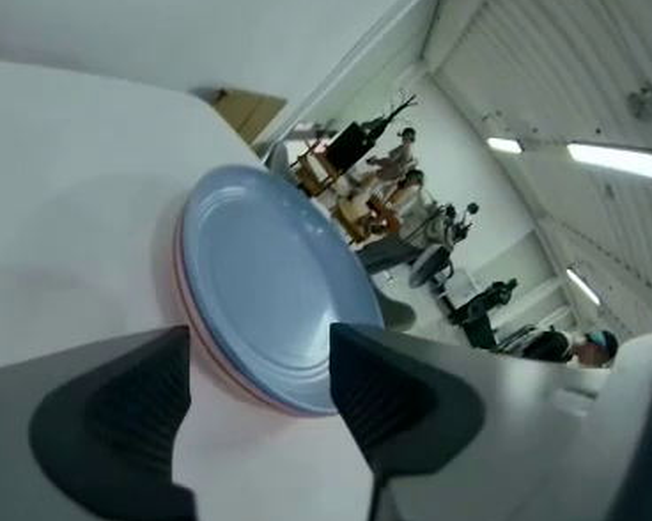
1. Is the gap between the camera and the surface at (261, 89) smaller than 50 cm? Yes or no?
no
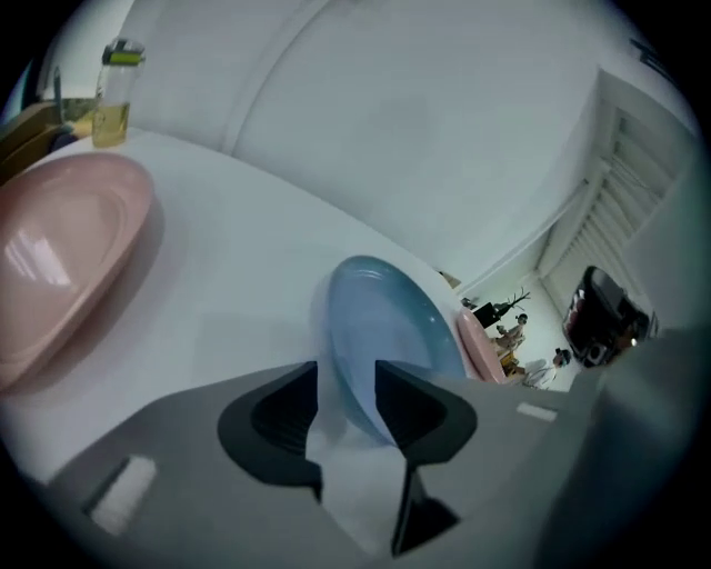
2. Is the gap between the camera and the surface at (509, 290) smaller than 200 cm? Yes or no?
no
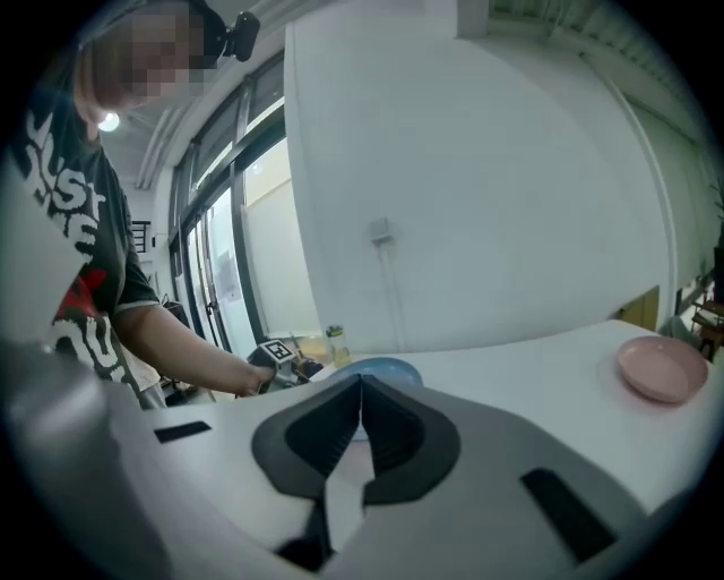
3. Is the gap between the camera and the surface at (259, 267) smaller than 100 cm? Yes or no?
no
